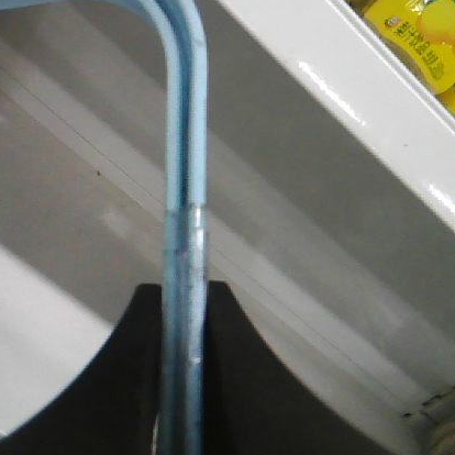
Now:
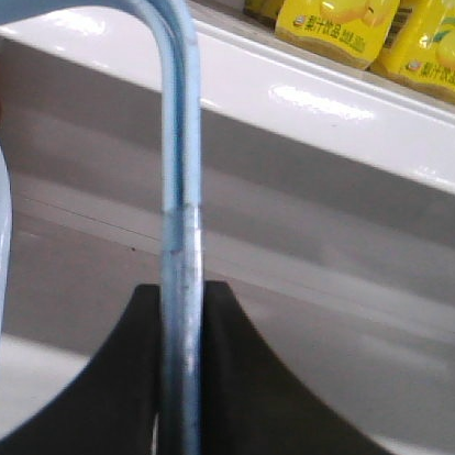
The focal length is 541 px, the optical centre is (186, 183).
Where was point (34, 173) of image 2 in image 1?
[31, 57]
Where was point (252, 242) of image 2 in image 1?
[215, 213]
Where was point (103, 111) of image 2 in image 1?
[129, 25]
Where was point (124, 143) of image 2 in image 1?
[136, 66]
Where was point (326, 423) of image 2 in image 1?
on the gripper
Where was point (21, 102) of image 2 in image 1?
out of view
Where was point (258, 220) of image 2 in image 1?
[231, 195]
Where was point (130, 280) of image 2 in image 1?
[87, 204]
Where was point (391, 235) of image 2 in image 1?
[344, 258]
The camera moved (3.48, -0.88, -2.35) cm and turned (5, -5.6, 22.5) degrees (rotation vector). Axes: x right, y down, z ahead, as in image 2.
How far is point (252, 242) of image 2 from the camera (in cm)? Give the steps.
Match in image 1: (215, 213)
Lens distortion: small
Corrected for the turn = (215, 213) rotated by (-5, 5.6, -22.5) degrees = (286, 236)
Shift in x = 286 - 252 = 34 px
Pixels from centre = 286 - 186 = 100 px
Depth = (focal length · move right - pixels from centre · move ahead) / shift = (541 · 3.48 - 100 · (-2.35)) / 34 = (1882.68 - (-235)) / 34 = 2117.68 / 34 = 62.3 cm
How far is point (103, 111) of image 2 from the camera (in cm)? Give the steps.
Match in image 1: (129, 25)
Lens distortion: small
Corrected for the turn = (129, 25) rotated by (-5, 5.6, -22.5) degrees = (136, 98)
Shift in x = 136 - 103 = 33 px
Pixels from centre = 136 - 186 = -50 px
Depth = (focal length · move right - pixels from centre · move ahead) / shift = (541 · 3.48 - (-50) · (-2.35)) / 33 = (1882.68 - 117.5) / 33 = 1765.18 / 33 = 53.5 cm
